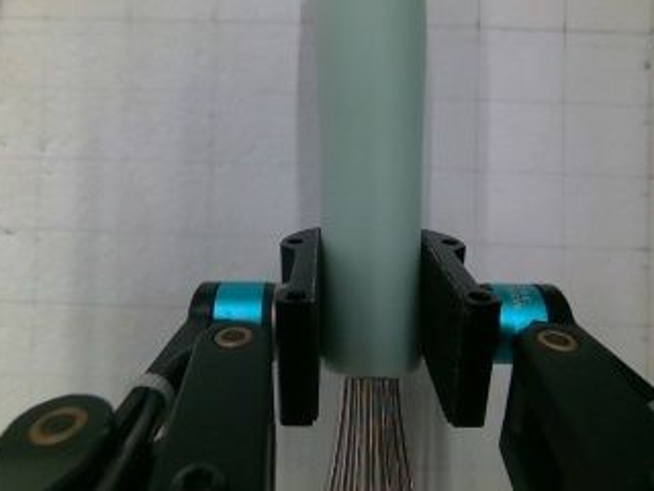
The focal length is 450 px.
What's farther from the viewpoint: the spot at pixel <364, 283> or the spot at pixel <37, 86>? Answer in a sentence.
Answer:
Between the spot at pixel <364, 283> and the spot at pixel <37, 86>, the object deeper in the scene is the spot at pixel <37, 86>.
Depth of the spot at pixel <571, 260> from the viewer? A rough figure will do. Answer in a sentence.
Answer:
The spot at pixel <571, 260> appears at a camera distance of 12 cm.
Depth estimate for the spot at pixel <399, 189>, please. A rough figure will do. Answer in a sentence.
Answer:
The spot at pixel <399, 189> is at a depth of 8 cm.
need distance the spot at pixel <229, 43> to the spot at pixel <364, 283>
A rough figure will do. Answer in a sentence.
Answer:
A straight line from the spot at pixel <229, 43> to the spot at pixel <364, 283> would be 8 cm long.
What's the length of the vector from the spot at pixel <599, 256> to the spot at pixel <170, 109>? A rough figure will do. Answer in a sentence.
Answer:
The distance separating the spot at pixel <599, 256> and the spot at pixel <170, 109> is roughly 12 cm.
